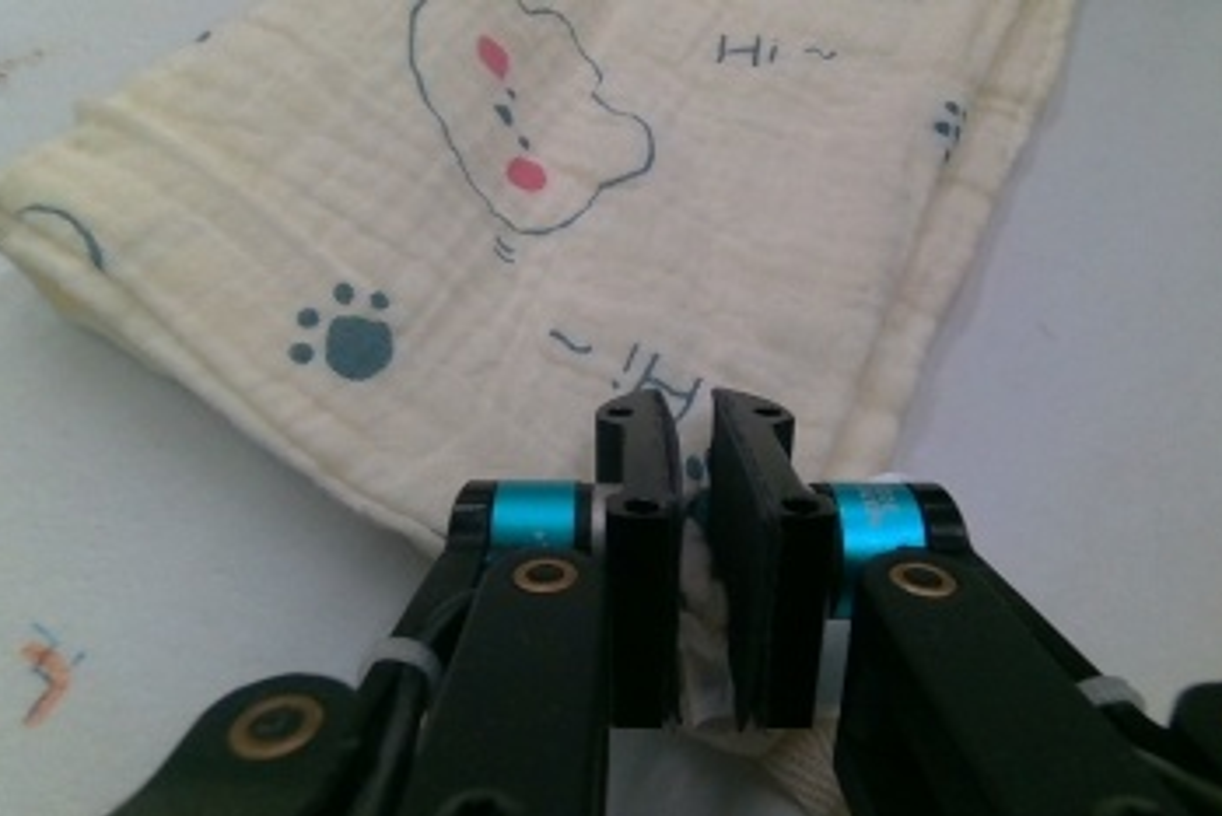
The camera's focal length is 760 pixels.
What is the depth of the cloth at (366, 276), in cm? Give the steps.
Physical span ≈ 15.3 cm
Edges: (26, 276), (964, 276)
Span in the image = 964 - 26 = 938 px
Distance from the camera = focal length · physical span / span in the image = 760 · 15.3 / 938 = 12.4 cm
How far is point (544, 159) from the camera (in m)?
0.139
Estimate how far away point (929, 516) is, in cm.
8.0
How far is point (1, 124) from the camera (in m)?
0.156
